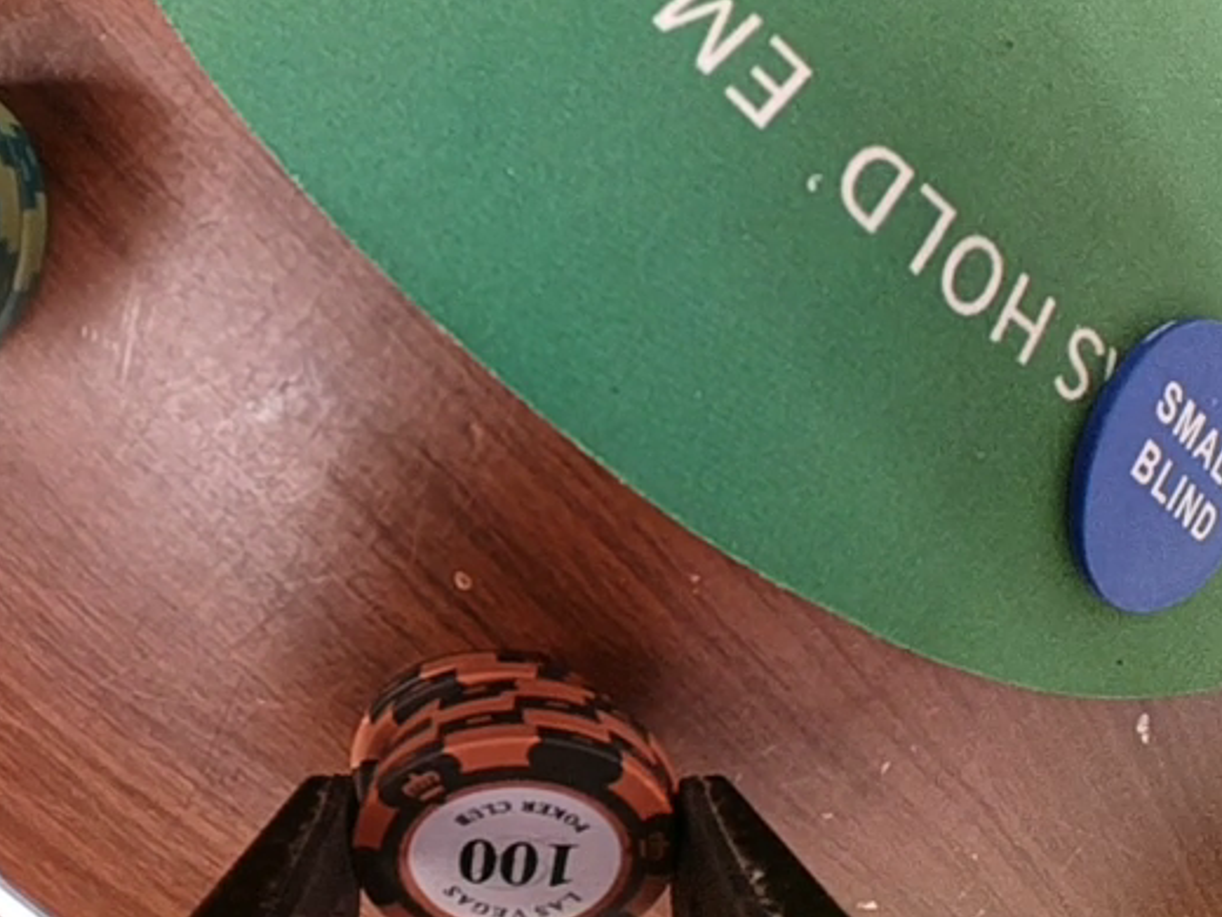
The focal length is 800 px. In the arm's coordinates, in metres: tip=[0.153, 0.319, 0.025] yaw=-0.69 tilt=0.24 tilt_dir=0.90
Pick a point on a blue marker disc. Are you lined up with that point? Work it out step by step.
Blue marker disc: pixel (1157, 487)
Spot straight below the gripper: (515, 821)
Offset right in the image ≈ 0.100 m
Offset up in the image ≈ 0.037 m
Image right, in the arm's axes = (cos(yaw), sin(yaw)) = (cos(-0.69), sin(-0.69)) = (0.771, -0.637)
Image up, in the arm's axes = (-sin(yaw), cos(yaw)) = (0.637, 0.771)
Move = offset right × image right + offset up × image up = 0.100 × (0.771, -0.637) + 0.037 × (0.637, 0.771) = (0.101, -0.035) m
Goal = tip + move = (0.153, 0.319) + (0.101, -0.035) = (0.254, 0.284) m
Distance to move = √(0.101² + (-0.035)²) = 0.107 m
Lined up (within 0.02 m)? 0.107 ≥ 0.02, so no
